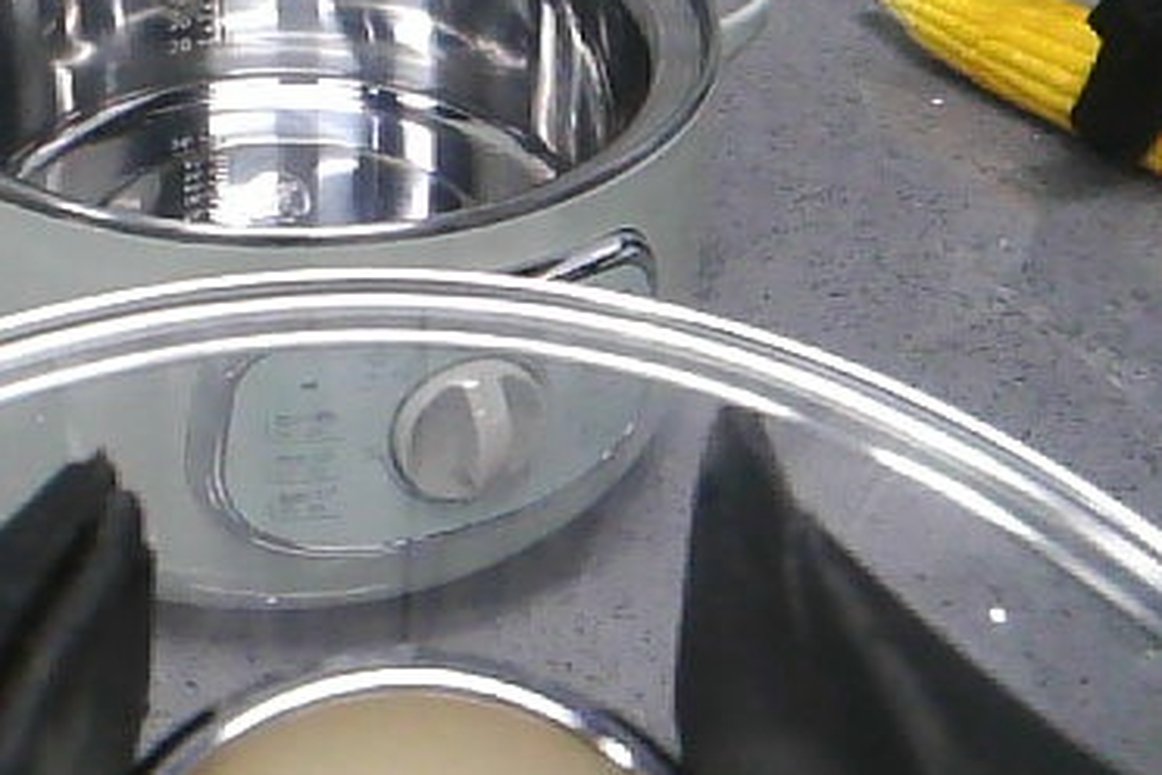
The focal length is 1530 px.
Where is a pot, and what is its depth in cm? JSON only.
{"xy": [139, 60], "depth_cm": 51.3}
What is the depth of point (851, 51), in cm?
70.2
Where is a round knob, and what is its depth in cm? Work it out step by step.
Pixel: (470, 420)
Edge pixels: (398, 464), (541, 393)
Size in pixels = sqrt((541 - 398)**2 + (464 - 393)**2) = 160 px
Actual size ~ 3.9 cm
Depth = focal length * actual size / size in pixels = 1530 * 3.9 / 160 = 37.3 cm
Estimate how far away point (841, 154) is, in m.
0.626
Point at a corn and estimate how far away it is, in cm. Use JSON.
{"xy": [1019, 42], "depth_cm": 64.3}
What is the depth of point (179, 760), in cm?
9.8
